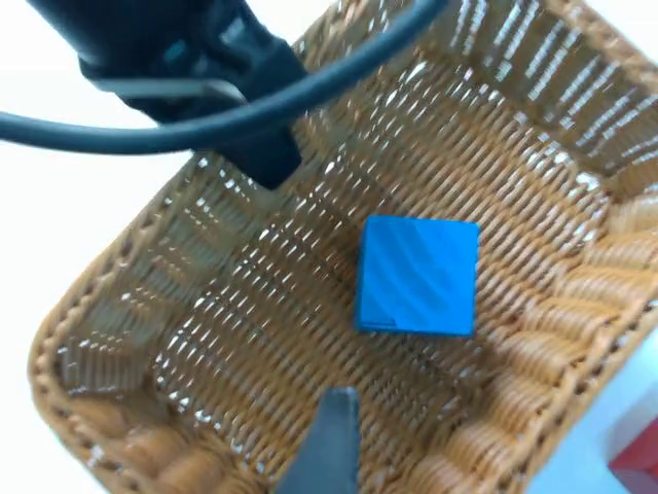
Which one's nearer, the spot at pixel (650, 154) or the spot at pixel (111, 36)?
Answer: the spot at pixel (111, 36)
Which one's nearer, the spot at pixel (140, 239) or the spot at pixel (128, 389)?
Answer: the spot at pixel (140, 239)
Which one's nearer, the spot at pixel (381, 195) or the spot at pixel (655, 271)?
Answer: the spot at pixel (655, 271)
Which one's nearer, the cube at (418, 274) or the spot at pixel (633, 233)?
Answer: the cube at (418, 274)
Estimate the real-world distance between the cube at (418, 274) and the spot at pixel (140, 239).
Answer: 5.2 inches
